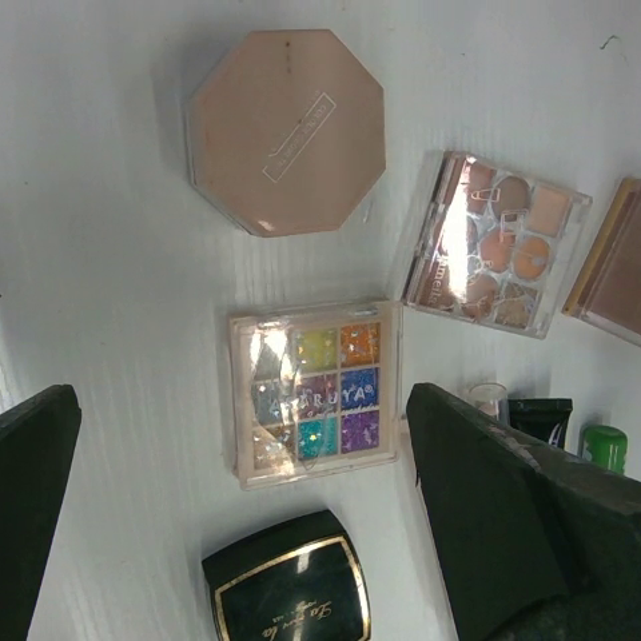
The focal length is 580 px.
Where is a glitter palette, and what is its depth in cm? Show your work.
Location: (317, 353)
Edges: (314, 307), (321, 474)
Size in pixels = √((321 − 314)² + (474 − 307)²) = 167 px
Real size ≈ 7.2 cm
Distance from the camera = focal length × real size / size in pixels = 580 × 7.2 / 167 = 25.0 cm
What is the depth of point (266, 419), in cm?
23.1
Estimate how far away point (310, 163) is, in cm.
18.8
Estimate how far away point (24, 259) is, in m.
0.197
